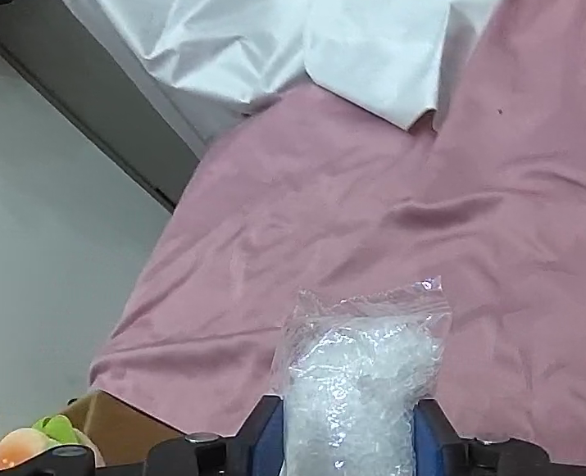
| pixel (109, 194) vs pixel (542, 162) closest | Pixel (542, 162) |
| depth margin pixel (127, 277) over pixel (70, 410) | 135 centimetres |
| viewer distance to pixel (55, 230) | 154 centimetres |
| pixel (26, 306) camera distance | 144 centimetres |
| Euclidean pixel (542, 162)–pixel (70, 410) | 30 centimetres |
| depth of pixel (327, 126) | 54 centimetres |
